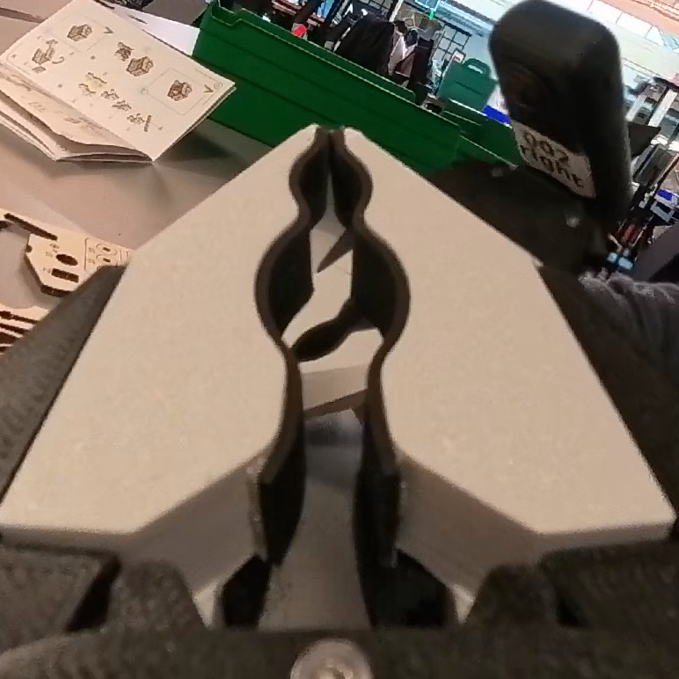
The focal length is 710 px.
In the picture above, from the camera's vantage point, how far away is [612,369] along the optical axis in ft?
0.273

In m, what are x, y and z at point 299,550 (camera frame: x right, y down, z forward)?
(-0.012, 0.059, 0.227)

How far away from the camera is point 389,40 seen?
14.212 ft

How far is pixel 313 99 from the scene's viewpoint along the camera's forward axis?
0.665 metres

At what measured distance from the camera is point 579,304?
91mm

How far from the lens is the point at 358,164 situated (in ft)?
0.380

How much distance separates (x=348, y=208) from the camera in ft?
0.410

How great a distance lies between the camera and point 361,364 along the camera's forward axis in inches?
9.82

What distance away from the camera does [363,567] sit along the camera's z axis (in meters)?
0.231

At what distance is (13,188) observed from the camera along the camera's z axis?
339 mm
